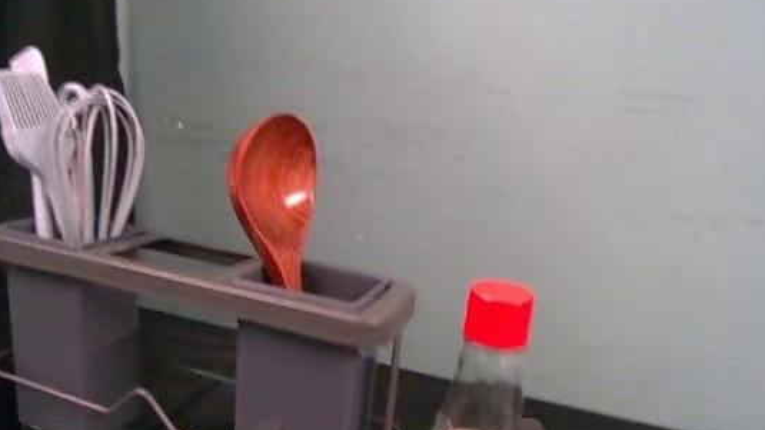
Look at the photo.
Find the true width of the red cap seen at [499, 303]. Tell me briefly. Something like 2.7 cm.
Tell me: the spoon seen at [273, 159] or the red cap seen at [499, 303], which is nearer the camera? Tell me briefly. The red cap, I think.
